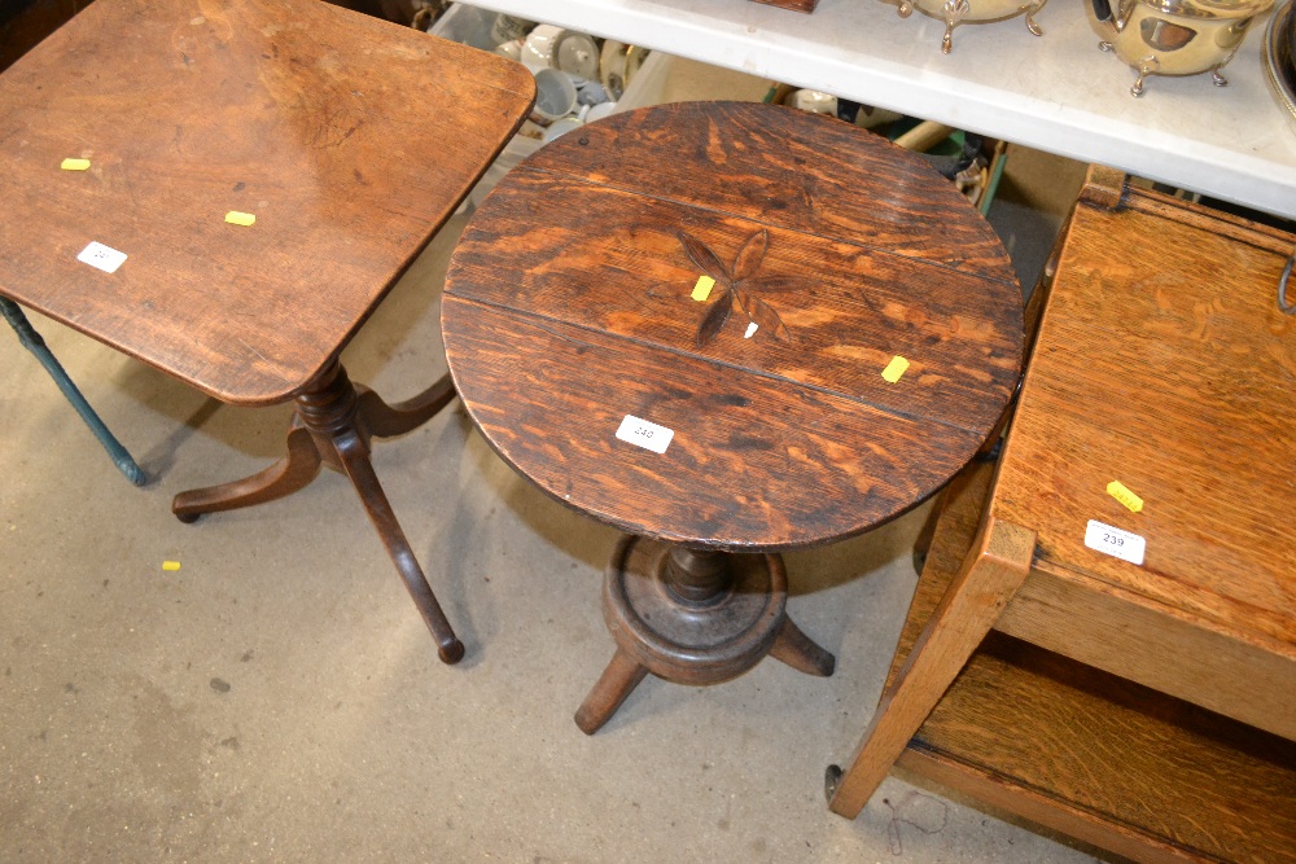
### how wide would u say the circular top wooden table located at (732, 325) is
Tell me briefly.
The circular top wooden table located at (732, 325) is roughly 54.0 cm across.

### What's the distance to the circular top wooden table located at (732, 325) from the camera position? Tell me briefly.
The circular top wooden table located at (732, 325) is at a depth of 119.8 cm.

